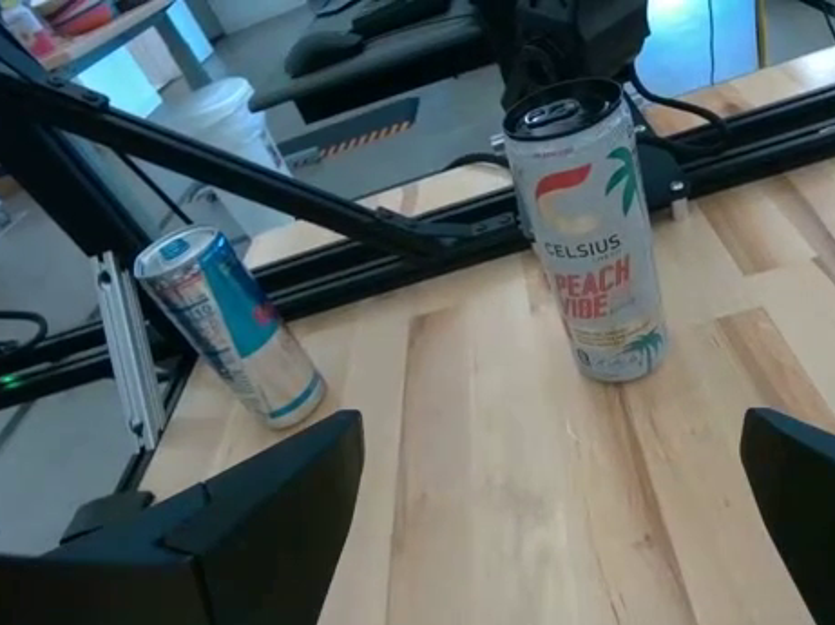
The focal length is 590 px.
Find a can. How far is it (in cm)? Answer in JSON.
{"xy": [196, 279], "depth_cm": 32.4}
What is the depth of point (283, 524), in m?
0.076
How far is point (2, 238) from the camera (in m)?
3.874
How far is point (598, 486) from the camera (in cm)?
29.5
